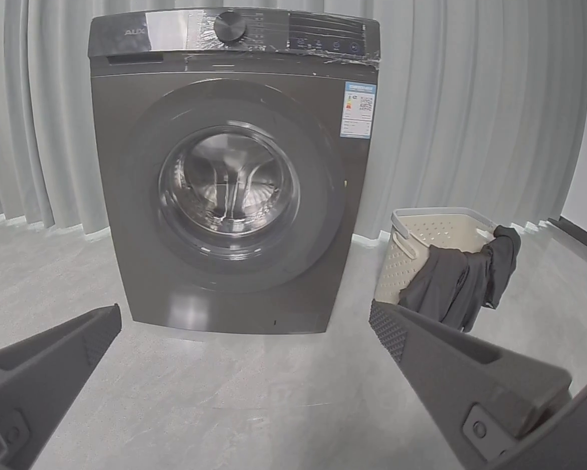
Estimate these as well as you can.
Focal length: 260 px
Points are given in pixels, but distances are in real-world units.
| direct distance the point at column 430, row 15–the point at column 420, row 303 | 112.9 centimeters |
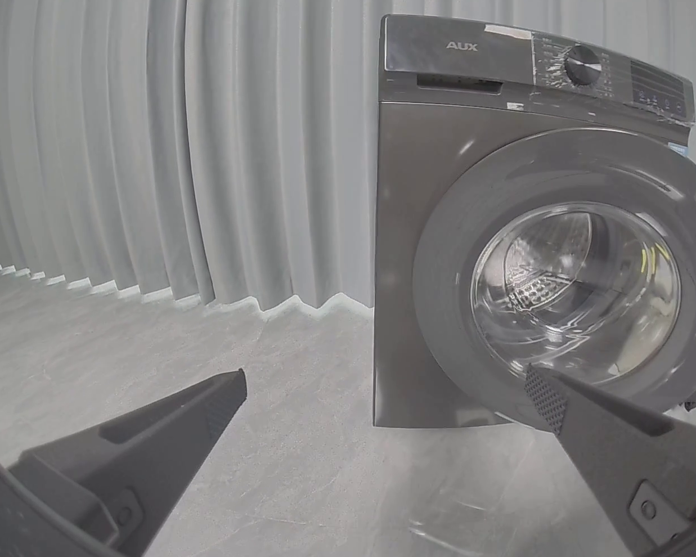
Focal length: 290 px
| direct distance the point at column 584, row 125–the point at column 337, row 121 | 70.3 centimeters |
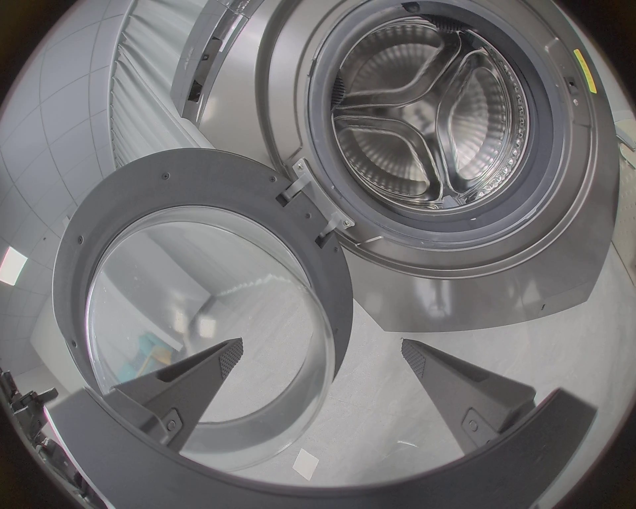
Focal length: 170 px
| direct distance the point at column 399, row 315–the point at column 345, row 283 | 23.1 centimeters |
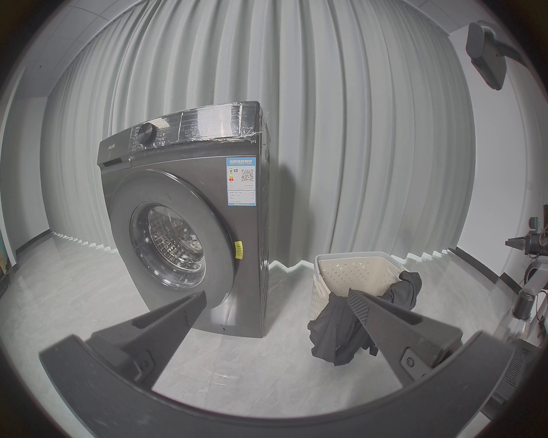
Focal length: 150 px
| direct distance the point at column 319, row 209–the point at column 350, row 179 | 28.0 centimeters |
